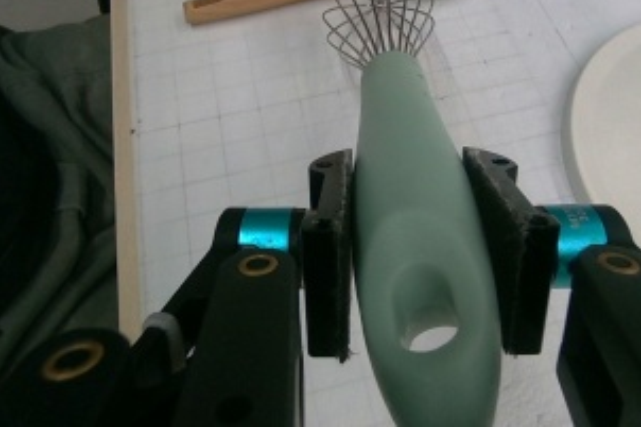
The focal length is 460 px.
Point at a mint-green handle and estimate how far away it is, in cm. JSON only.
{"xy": [425, 270], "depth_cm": 7.7}
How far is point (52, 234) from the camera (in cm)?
30.9
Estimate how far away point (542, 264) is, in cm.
7.3
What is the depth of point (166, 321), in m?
0.064
